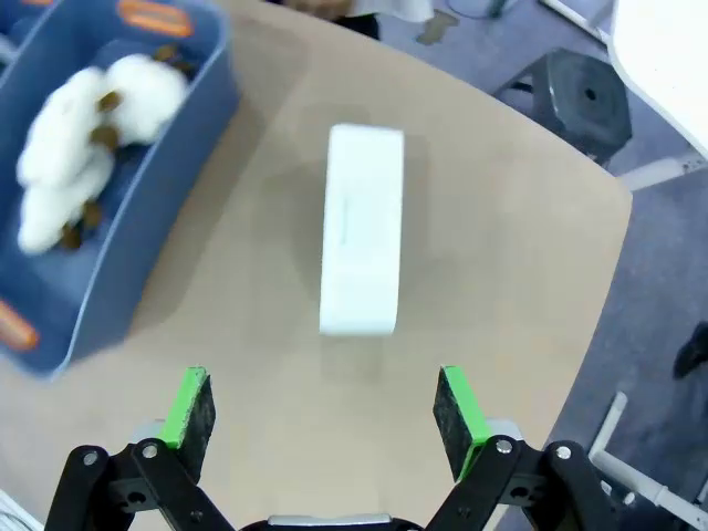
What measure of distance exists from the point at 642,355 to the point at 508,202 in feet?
4.617

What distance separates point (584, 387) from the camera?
1236mm

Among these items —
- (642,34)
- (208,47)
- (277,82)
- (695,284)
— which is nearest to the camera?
(208,47)

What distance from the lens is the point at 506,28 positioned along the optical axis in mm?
1275

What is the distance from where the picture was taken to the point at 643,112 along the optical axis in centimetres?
128.3

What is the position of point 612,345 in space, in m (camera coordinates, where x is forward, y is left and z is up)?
(1.249, -0.950, -0.266)

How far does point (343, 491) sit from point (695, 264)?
1.801m

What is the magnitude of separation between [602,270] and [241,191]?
13.09 inches

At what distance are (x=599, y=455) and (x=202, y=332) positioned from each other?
4.898ft

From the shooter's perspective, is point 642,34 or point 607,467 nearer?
point 642,34

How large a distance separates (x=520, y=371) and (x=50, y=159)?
41.4 centimetres

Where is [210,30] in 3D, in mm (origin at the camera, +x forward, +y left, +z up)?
(244, 107, 180)

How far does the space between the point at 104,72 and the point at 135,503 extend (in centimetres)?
39.4

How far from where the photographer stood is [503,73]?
126.1cm

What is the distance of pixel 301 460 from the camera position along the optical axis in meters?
0.304

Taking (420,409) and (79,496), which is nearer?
(79,496)

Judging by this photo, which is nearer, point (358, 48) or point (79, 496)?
point (79, 496)

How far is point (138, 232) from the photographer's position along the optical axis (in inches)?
9.66

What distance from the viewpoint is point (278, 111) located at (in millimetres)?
320

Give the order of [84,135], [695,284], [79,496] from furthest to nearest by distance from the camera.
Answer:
[695,284]
[84,135]
[79,496]

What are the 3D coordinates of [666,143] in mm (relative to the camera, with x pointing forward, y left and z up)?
(1282, -1344, 562)

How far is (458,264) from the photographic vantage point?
320 millimetres

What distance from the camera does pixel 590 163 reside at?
33.1cm
